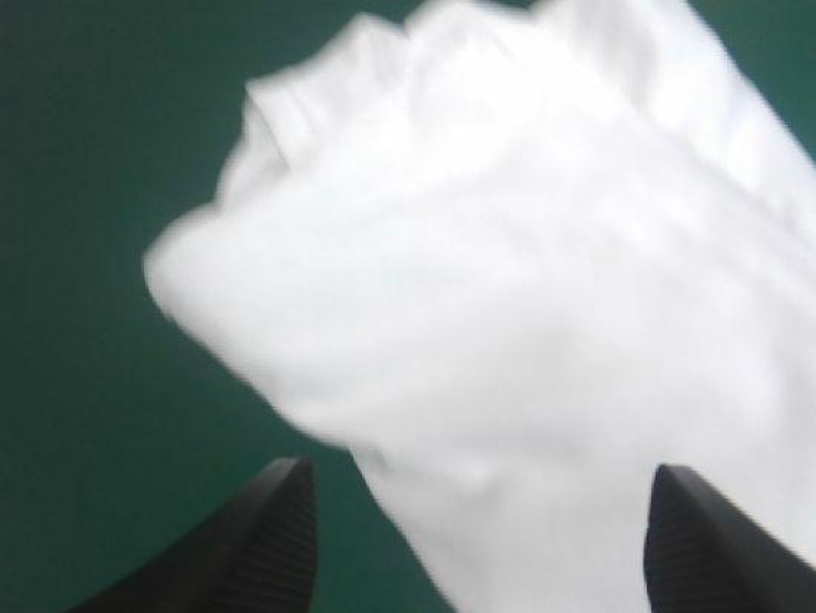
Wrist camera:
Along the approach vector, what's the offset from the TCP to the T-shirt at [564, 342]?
13.1cm
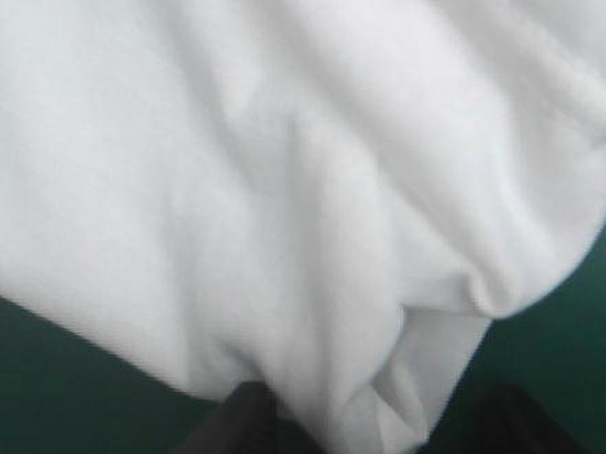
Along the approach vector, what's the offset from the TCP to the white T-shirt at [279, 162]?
0.9cm
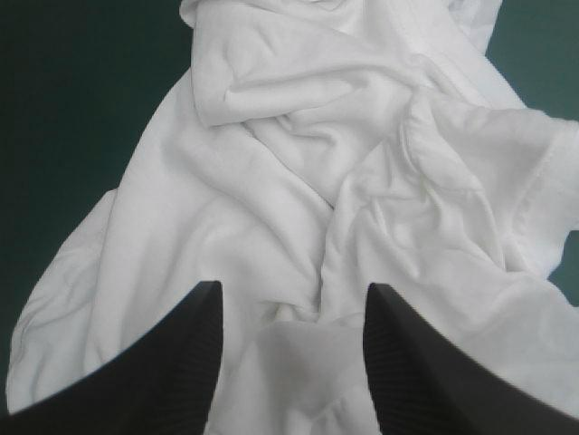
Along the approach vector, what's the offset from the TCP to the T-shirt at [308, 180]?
10.1cm
